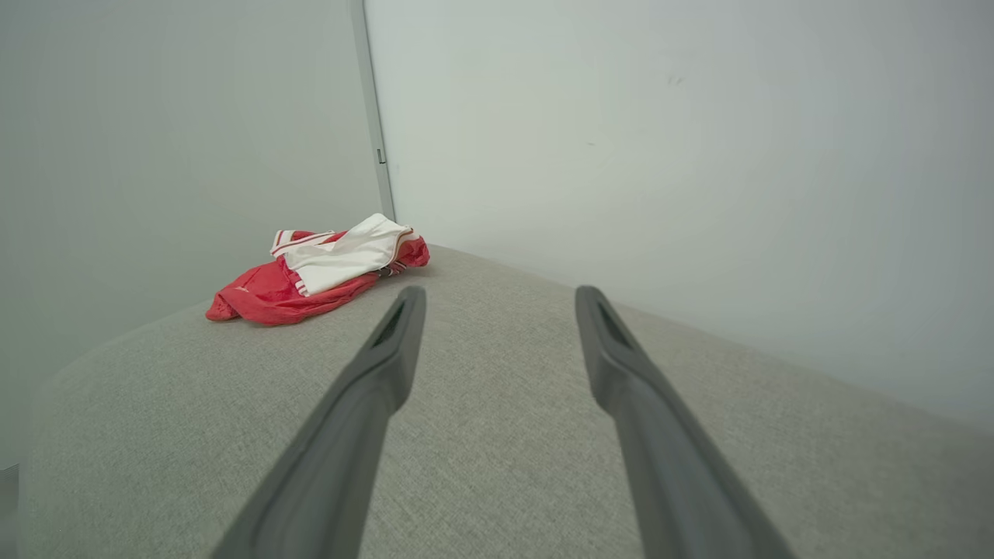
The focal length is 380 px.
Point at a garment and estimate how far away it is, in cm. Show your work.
Location: (329, 265)
Opposite edges: (213, 303), (414, 232)
Apparent size = sqrt((414 - 213)^2 + (303 - 232)^2) = 213 px
Real size: about 23.8 cm
Depth = focal length * real size / apparent size = 380 * 23.8 / 213 = 42.5 cm
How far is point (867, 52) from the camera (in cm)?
35.8
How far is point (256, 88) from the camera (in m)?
0.683
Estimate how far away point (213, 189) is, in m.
0.675
